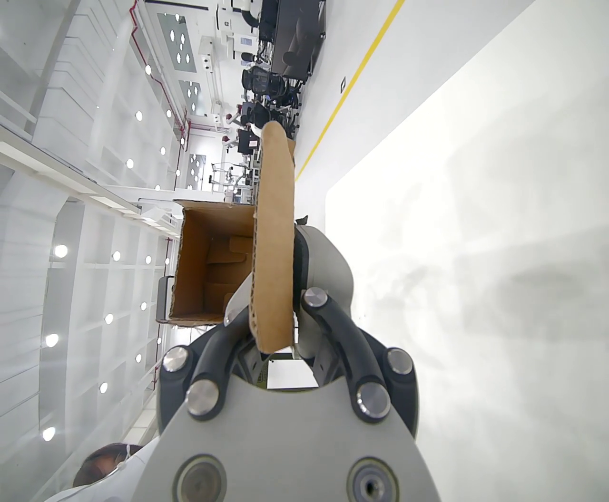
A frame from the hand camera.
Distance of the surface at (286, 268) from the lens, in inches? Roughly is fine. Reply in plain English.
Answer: The estimated depth of the surface at (286, 268) from the camera is 3 in.
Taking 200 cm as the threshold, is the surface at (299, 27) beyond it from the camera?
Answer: Yes.
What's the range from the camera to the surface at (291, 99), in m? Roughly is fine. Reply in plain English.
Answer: The surface at (291, 99) sits 3.37 m from the camera.
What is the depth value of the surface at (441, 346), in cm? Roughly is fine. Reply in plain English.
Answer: The surface at (441, 346) appears at a camera distance of 28 cm.
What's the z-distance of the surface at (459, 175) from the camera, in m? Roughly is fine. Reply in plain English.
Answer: Relative to the camera, the surface at (459, 175) sits at a depth of 0.27 m.
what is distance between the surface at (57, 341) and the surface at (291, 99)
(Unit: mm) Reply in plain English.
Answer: The direct distance between the surface at (57, 341) and the surface at (291, 99) works out to 5281 mm.
